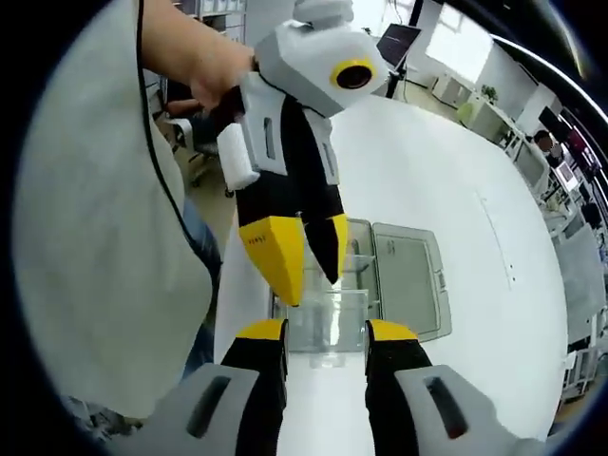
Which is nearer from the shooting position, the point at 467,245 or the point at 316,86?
the point at 316,86

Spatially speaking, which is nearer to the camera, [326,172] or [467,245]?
[326,172]

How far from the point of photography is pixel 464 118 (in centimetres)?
256.0

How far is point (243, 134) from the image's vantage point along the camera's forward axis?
3.15 inches

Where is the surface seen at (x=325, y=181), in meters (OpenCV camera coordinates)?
(0.004, -0.034, 0.136)

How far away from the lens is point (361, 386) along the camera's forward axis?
0.637 feet

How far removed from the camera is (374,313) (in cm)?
21.1

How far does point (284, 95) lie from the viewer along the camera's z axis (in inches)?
4.01

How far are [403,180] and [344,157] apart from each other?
0.131 m

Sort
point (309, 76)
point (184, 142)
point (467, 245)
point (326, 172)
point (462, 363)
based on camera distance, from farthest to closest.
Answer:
point (184, 142), point (467, 245), point (462, 363), point (326, 172), point (309, 76)

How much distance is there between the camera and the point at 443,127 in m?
0.600

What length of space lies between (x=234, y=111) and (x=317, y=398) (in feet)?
0.933

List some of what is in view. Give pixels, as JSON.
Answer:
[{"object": "smoky clear compartment box", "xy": [360, 250]}, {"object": "clear divider", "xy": [328, 318]}]

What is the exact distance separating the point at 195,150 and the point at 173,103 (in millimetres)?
320

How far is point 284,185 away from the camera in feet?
0.305

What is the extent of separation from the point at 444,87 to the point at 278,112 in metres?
4.757

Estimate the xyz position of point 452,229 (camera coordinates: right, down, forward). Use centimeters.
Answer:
(26.7, -0.4, 33.8)

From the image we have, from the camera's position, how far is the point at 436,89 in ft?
9.830
